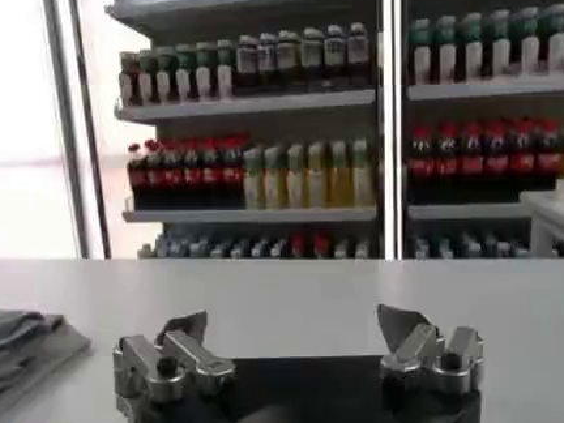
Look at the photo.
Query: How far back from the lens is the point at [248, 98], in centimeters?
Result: 140.8 centimeters
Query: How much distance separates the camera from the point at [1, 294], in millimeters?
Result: 580 millimeters
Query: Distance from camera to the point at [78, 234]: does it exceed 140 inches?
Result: no
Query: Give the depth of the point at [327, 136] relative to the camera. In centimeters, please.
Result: 172.2 centimeters
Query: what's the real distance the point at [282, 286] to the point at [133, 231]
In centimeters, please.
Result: 188.3 centimeters
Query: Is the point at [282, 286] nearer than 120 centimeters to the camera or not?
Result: yes
